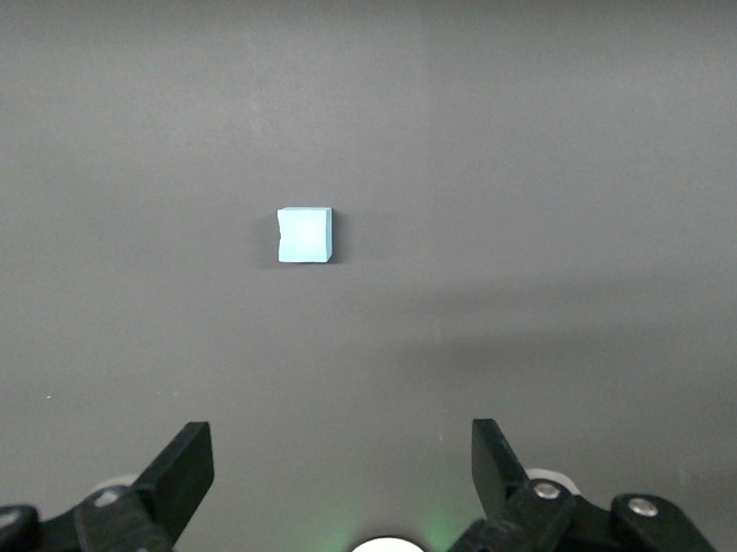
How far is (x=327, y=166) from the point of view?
0.572 metres

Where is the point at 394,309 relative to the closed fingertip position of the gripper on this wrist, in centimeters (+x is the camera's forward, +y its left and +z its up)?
(44.6, -4.1, 2.3)

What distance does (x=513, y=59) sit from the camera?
540 mm

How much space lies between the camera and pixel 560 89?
0.547 m

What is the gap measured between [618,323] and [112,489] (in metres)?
0.640

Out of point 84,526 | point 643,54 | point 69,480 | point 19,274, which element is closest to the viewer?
point 84,526

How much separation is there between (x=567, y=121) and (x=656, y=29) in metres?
0.143

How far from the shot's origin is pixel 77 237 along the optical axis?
0.595 meters

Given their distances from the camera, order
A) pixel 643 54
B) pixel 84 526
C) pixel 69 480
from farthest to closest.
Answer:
pixel 69 480, pixel 643 54, pixel 84 526

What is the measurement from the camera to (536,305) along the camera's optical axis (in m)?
0.606

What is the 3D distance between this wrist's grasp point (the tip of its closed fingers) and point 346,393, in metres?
0.484

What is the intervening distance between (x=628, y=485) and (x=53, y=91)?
3.151 ft

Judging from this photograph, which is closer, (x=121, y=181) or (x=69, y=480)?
(x=121, y=181)

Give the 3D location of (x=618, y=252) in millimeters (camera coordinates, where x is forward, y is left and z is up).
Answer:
(589, -328, 38)

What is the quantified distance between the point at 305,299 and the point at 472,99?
335mm

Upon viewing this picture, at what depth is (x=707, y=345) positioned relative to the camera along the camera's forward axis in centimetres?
61.4

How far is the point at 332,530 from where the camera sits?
2.252 feet

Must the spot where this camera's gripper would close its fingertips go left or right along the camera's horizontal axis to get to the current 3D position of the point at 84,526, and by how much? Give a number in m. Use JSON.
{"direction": "left", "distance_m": 0.053}

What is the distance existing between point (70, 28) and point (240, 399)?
1.711ft

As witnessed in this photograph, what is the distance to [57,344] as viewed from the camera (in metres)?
0.627

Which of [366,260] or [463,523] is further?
[463,523]

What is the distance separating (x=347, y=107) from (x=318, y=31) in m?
0.094

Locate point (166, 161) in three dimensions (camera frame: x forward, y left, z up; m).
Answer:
(0.573, 0.265, 0.154)

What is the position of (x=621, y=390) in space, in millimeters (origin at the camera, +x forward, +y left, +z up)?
(630, -354, -156)

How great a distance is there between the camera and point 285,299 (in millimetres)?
610

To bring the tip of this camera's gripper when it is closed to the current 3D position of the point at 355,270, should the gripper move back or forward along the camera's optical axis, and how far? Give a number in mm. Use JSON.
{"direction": "forward", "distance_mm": 436}

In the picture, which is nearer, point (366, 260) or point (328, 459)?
point (366, 260)
